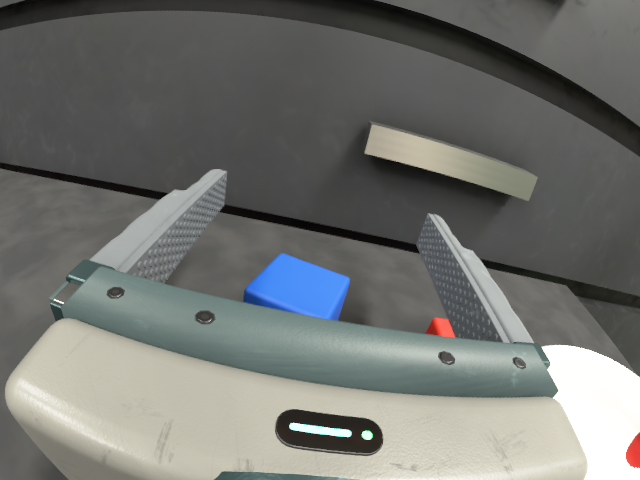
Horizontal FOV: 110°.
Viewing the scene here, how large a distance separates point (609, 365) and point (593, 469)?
7.1 cm

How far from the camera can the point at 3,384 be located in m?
0.108

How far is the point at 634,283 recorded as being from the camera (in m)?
0.414

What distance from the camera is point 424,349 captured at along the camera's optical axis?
0.249ft

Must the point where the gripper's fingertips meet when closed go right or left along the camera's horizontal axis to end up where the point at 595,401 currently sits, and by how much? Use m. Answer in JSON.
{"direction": "right", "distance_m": 0.185}

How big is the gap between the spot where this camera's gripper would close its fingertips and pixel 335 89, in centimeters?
17.8

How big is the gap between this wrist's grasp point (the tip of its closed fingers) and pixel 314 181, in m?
0.168

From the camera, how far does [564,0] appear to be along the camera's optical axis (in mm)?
243

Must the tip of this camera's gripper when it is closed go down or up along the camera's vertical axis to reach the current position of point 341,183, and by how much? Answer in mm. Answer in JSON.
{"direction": "up", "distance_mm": 43}

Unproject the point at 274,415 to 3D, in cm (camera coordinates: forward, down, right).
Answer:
(5.2, 3.1, -0.8)

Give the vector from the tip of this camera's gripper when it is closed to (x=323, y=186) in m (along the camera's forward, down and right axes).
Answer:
(0.164, -0.040, 0.001)

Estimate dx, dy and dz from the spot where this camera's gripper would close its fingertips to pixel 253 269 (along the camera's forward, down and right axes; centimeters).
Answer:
(5.6, 4.4, -5.7)

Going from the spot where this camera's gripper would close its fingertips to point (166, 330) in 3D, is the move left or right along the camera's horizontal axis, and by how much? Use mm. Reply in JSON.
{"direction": "left", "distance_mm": 36}

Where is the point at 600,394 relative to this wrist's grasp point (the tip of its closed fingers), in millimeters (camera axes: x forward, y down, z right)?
(-55, 126, 188)

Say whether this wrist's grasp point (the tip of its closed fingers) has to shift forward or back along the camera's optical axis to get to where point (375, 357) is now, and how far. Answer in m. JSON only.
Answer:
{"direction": "back", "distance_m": 0.136}

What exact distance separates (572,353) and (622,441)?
0.274 feet

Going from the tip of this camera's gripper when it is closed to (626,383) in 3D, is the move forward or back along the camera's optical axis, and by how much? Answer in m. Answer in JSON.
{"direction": "back", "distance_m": 0.065}

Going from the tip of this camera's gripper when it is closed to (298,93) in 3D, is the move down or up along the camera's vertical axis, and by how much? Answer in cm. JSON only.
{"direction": "up", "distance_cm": 13.4}

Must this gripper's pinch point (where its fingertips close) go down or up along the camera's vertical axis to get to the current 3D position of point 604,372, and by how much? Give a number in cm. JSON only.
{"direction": "down", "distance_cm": 10.9}

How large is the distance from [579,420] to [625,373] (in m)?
0.046
